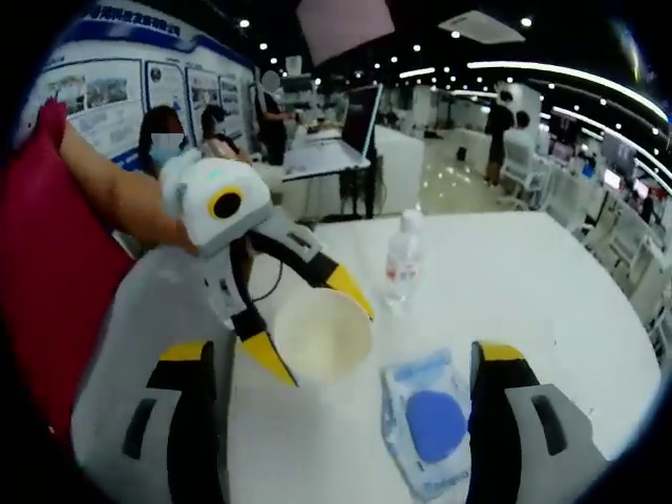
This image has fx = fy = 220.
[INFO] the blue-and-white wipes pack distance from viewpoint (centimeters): 23.5
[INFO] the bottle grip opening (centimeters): 5.2
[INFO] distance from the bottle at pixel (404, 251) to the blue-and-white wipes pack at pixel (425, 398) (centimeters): 21.7
